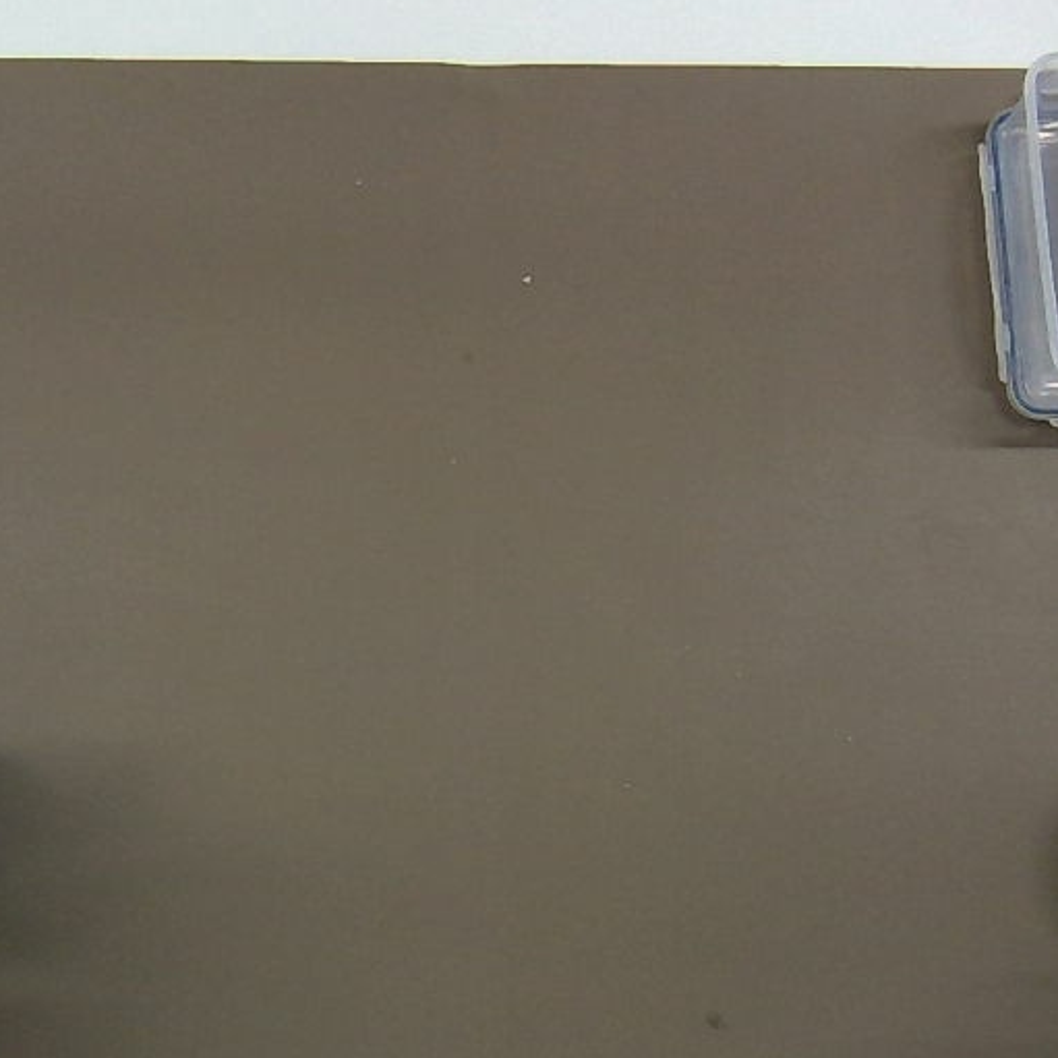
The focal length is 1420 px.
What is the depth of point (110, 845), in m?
0.84
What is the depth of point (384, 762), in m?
0.85
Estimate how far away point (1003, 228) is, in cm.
87.3
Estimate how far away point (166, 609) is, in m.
0.86
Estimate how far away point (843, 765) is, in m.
0.85
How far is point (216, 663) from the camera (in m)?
0.86
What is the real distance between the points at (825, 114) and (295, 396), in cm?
37.8
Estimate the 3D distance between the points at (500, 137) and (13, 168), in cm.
30.6
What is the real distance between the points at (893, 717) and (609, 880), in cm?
19.7
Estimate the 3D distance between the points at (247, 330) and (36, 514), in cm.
17.3
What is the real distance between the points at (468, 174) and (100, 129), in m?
0.23
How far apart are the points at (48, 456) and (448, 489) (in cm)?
24.8
